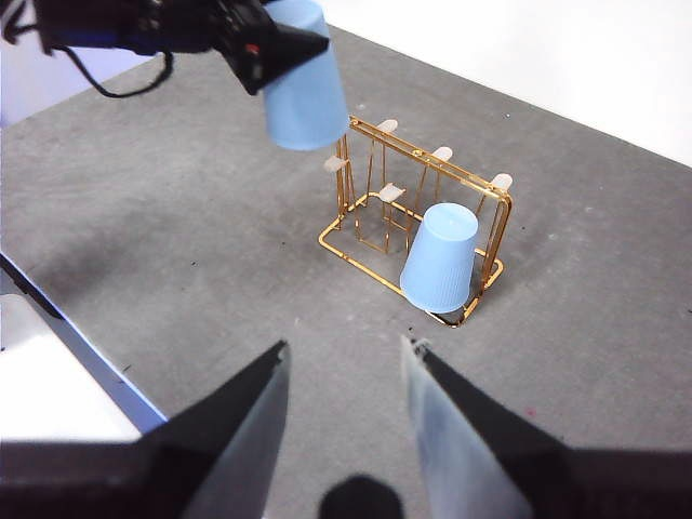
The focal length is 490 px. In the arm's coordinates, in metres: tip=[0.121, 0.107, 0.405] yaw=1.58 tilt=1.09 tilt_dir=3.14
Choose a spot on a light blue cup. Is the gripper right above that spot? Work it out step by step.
Light blue cup: at (436, 275)
Going straight down, the gripper lands: below the picture
Gap right in the picture ≈ 0.093 m
Gap up in the picture ≈ 0.263 m
Picture right, in the arm's axes = (cos(yaw), sin(yaw)) = (cos(1.58), sin(1.58)) = (-0.009, 1.000)
Picture up, in the arm's axes = (-sin(yaw), cos(yaw)) = (-1.000, -0.009)
Move = gap right * picture right + gap up * picture up = 0.093 * (-0.009, 1.000) + 0.263 * (-1.000, -0.009) = (-0.264, 0.091) m
Target = tip + move = (0.121, 0.107) + (-0.264, 0.091) = (-0.143, 0.198) m
Distance to move = sqrt((-0.264)^2 + 0.091^2) = 0.279 m
Lined up (within 0.02 m)? 0.279 >= 0.02, so no
